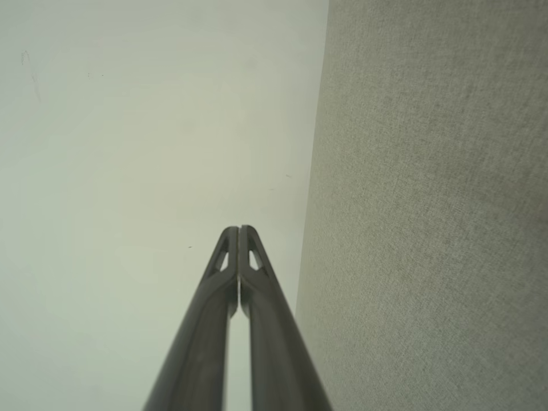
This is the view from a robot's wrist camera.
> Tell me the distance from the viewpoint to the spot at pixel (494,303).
Roughly 151 millimeters.
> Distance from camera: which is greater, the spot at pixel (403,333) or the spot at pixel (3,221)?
The spot at pixel (3,221).
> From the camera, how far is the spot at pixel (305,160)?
Roughly 617 millimeters.
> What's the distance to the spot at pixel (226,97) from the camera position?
Roughly 543 millimeters.
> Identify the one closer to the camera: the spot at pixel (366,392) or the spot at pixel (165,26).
The spot at pixel (366,392).
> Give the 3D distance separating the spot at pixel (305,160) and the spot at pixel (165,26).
Roughly 367 millimeters.
